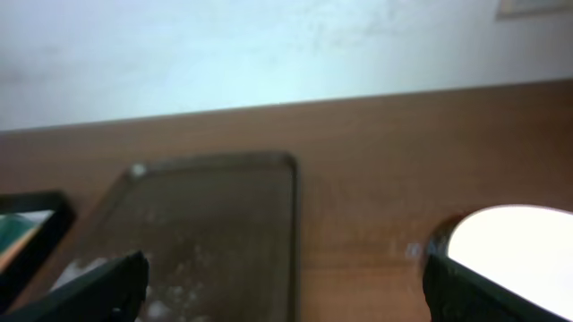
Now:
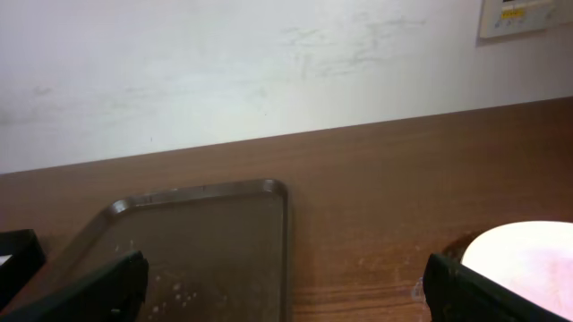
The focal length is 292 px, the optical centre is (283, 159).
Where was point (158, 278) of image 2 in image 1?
[180, 239]
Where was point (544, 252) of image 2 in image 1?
[524, 233]
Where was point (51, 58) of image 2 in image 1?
[60, 16]
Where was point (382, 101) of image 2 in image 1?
[393, 73]
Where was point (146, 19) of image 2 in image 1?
out of view
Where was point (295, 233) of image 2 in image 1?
[303, 204]
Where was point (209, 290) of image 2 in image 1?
[226, 251]
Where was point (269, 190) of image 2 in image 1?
[279, 160]
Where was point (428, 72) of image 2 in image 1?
[442, 46]
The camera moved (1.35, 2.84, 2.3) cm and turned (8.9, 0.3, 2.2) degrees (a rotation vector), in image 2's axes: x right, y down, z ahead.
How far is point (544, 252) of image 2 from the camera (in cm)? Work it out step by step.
Same point in image 1: (524, 233)
Lens distortion: small
Corrected for the turn = (524, 233) rotated by (-8.9, -0.3, -2.2) degrees = (537, 273)
Disparity in y = 273 − 252 = 21 px
Pixels from centre = 273 − 159 = 114 px
Depth = (focal length × move down − pixels from centre × move ahead) / disparity = (292 × 2.84 − 114 × 2.3) / 21 = (829.28 − 262.2) / 21 = 567.08 / 21 = 27.0 cm
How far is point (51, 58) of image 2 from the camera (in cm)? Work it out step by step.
Same point in image 1: (60, 16)
Lens distortion: small
Corrected for the turn = (60, 16) rotated by (-8.9, -0.3, -2.2) degrees = (66, 76)
Disparity in y = 76 − 58 = 18 px
Pixels from centre = 76 − 159 = -83 px
Depth = (focal length × move down − pixels from centre × move ahead) / disparity = (292 × 2.84 − (-83) × 2.3) / 18 = (829.28 − (-190.9)) / 18 = 1020.18 / 18 = 56.7 cm
